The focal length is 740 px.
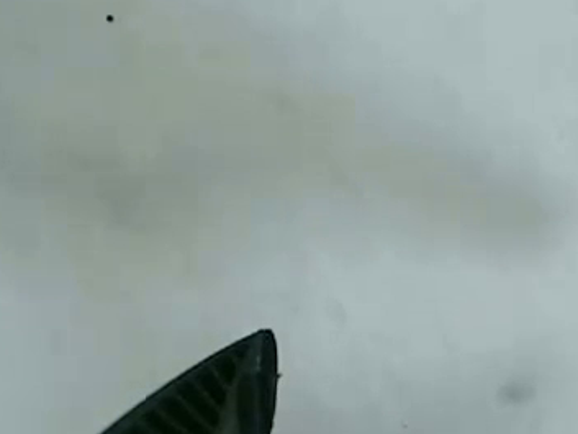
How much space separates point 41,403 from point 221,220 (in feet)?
0.226

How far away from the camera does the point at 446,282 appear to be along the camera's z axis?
0.490 ft

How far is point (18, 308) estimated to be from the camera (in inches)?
6.53

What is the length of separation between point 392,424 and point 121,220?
0.250ft

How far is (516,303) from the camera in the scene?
0.490 ft

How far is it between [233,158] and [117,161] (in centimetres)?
2.3

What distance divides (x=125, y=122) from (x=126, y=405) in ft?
0.230

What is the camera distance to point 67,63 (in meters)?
0.140

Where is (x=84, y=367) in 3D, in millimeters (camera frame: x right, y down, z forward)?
(-47, 35, 171)

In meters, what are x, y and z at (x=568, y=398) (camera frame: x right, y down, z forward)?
(0.061, 0.040, 0.158)

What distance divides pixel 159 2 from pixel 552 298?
9.5 cm

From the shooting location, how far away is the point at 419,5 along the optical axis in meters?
0.127

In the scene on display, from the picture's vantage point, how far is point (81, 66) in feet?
0.458

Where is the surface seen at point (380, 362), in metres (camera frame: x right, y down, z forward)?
(0.020, 0.032, 0.160)

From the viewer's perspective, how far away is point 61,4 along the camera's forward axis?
0.135m

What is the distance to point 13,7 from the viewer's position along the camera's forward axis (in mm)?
137

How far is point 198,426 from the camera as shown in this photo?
10.7 cm

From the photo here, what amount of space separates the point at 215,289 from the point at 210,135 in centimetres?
3.4
